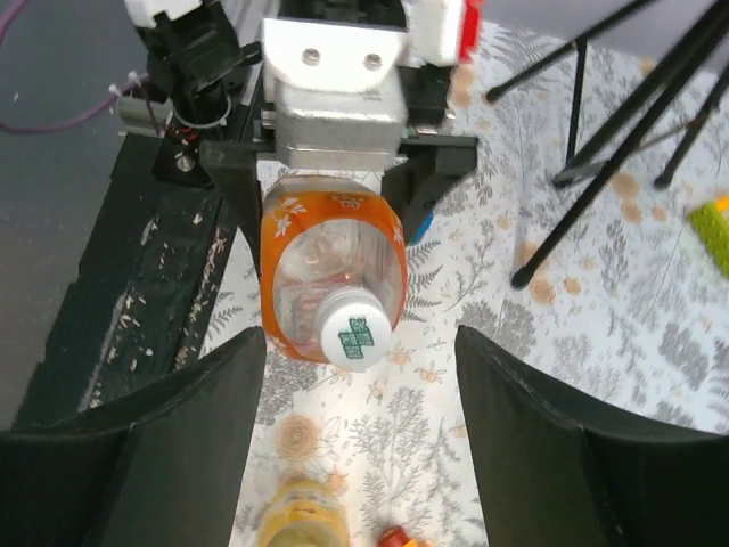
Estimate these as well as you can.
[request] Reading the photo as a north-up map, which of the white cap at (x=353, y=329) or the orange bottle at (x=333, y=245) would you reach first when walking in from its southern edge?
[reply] the white cap
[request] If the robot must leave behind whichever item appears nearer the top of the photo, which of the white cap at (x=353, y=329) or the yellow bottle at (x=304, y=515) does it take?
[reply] the yellow bottle
